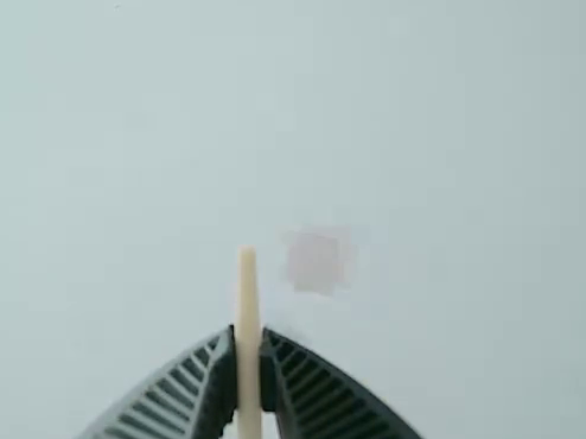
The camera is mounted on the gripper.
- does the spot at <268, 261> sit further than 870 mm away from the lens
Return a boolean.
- false
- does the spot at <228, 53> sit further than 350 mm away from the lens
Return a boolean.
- true
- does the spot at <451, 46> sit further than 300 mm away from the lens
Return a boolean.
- true
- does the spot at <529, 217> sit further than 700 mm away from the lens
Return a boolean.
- false
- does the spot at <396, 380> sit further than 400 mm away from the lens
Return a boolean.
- true
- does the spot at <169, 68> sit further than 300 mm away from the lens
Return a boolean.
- true
